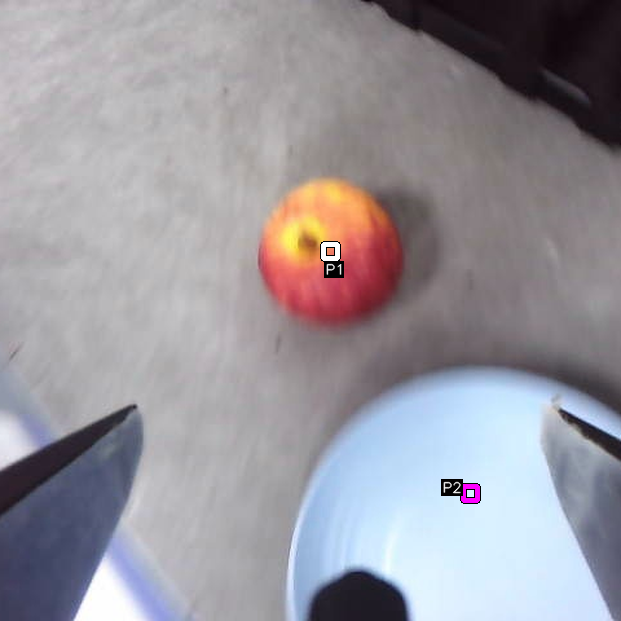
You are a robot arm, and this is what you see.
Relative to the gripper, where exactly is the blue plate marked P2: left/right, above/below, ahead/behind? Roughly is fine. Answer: Estimate: 0.06 m to the right, 0.13 m down and 0.13 m forward.
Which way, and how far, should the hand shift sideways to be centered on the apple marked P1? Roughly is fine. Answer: About 0.01 m to the left, I think.
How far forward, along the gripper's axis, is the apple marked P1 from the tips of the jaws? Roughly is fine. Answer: It's 0.16 m.
